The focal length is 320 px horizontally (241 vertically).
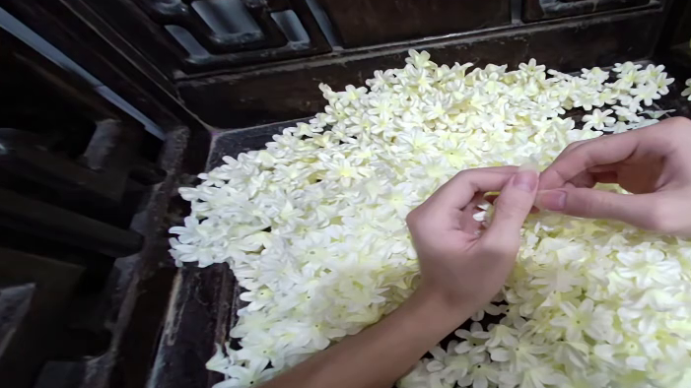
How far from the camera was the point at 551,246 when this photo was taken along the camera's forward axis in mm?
173

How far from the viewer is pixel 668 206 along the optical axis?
0.102 metres

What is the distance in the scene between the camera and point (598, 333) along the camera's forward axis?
0.124 meters

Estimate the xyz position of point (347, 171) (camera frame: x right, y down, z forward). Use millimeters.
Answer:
(4, -26, 310)

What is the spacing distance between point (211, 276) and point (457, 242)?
23.8 cm

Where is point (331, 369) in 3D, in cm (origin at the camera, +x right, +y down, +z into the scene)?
(-1.1, 12.3, 17.1)

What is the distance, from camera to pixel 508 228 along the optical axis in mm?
151

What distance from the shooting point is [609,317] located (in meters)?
0.129

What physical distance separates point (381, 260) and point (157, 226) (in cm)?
21.3

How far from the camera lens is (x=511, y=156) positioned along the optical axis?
0.801 feet

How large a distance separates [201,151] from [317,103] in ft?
0.472

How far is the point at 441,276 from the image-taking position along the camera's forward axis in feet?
0.551

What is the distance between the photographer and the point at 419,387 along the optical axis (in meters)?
0.167

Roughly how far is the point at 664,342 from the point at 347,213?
0.224 metres

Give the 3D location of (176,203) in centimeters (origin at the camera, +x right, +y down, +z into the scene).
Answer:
(-14.3, 1.8, 38.9)

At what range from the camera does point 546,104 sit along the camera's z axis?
0.304 m
